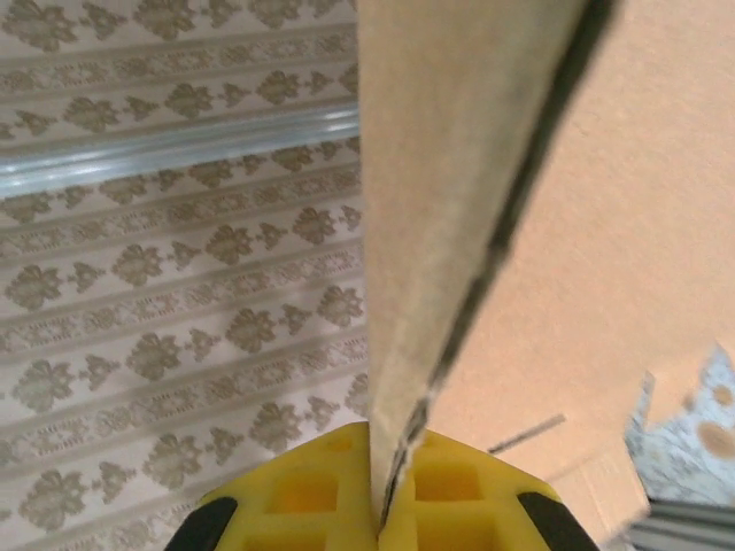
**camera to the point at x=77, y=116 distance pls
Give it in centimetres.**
62.3 centimetres

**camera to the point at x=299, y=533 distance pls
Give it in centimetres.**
5.9 centimetres

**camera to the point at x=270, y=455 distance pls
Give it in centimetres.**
59.3 centimetres

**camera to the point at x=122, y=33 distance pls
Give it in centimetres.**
54.1 centimetres

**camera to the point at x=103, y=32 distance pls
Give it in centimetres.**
53.2 centimetres

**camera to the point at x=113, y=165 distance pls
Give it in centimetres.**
69.4 centimetres

